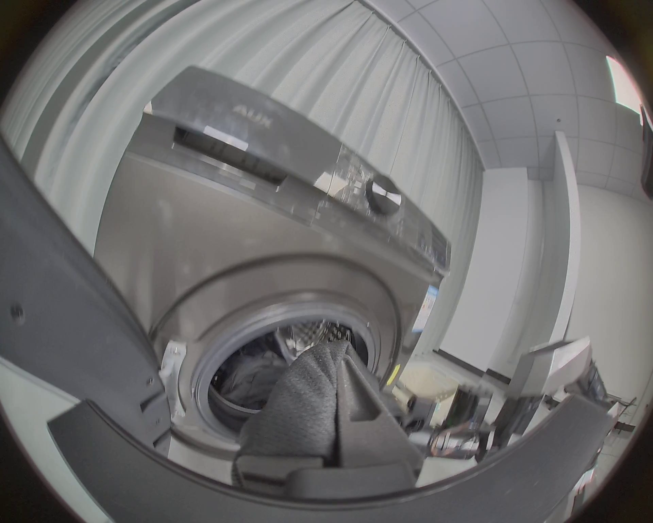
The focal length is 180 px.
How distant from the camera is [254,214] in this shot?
168 mm

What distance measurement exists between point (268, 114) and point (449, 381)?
115.6 centimetres

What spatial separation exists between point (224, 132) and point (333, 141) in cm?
12.9

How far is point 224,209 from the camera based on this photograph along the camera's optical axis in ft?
0.505

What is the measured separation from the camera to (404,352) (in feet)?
1.221

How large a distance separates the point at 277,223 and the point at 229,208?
0.051 metres

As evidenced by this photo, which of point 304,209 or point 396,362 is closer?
point 304,209

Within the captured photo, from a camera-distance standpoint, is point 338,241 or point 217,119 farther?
point 338,241

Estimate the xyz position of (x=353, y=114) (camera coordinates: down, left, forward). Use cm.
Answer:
(-80.3, -15.3, 78.9)

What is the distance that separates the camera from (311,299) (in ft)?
0.746

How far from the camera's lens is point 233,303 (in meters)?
0.181

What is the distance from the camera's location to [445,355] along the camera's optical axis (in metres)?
1.957

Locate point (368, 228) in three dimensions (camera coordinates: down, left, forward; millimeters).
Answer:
(-44, -59, 236)

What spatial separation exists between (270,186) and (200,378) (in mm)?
247

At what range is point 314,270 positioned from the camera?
22.1 centimetres

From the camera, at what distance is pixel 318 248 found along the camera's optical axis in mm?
211
